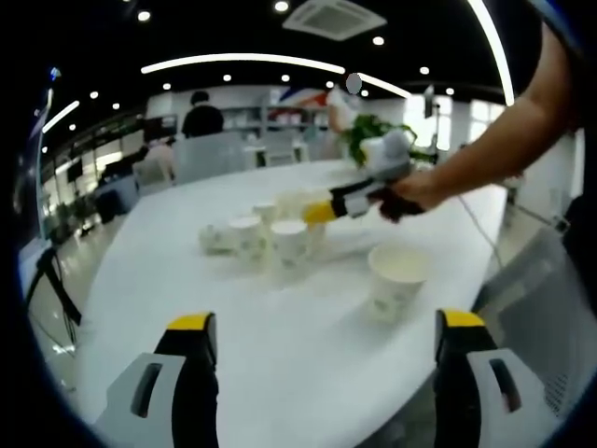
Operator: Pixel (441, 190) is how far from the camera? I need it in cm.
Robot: About 27.4 cm
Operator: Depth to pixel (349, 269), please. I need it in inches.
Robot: About 12.7 in
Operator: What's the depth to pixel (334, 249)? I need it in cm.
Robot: About 37.5 cm
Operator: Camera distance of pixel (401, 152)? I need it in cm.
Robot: About 25.7 cm
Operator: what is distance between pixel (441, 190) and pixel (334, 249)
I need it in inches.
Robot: About 8.7 in
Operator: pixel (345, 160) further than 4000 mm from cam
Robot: No
